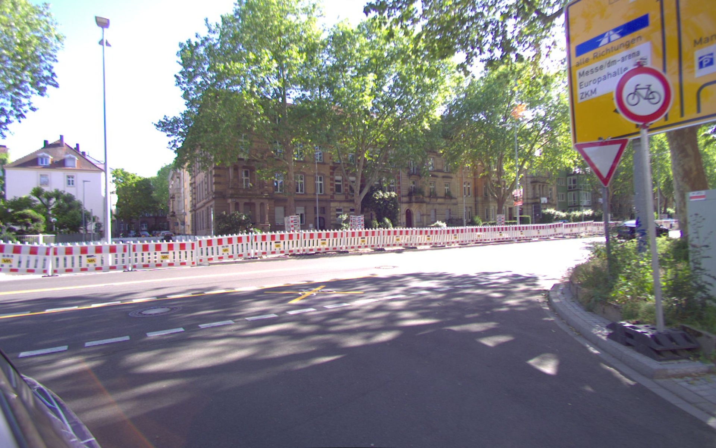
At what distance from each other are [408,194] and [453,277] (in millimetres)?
41123

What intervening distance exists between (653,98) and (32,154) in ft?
249

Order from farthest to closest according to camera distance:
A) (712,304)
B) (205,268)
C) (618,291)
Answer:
(205,268) → (618,291) → (712,304)

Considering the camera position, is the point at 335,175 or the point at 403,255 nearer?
the point at 403,255

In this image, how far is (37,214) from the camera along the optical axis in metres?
29.5

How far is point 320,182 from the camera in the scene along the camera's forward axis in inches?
1756

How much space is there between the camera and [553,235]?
27.8 m

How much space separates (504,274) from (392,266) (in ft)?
12.7

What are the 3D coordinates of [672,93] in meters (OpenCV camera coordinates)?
(3.26, -1.28, 3.79)

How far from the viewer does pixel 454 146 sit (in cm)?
4771

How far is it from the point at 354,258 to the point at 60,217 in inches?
1465

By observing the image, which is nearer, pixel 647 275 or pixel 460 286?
pixel 647 275

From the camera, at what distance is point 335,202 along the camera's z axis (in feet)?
147

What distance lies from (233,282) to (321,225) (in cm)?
3455

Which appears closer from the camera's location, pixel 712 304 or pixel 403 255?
pixel 712 304

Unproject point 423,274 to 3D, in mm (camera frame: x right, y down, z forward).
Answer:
(2072, 1479, 10841)

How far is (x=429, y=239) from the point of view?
2064cm

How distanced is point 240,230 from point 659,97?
116 ft

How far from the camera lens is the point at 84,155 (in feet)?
240

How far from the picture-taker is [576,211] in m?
73.8

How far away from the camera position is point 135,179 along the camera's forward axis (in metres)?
66.9

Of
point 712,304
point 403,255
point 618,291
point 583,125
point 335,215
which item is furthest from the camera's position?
point 335,215

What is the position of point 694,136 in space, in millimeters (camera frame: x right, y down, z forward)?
(8251, -2014, 8977)
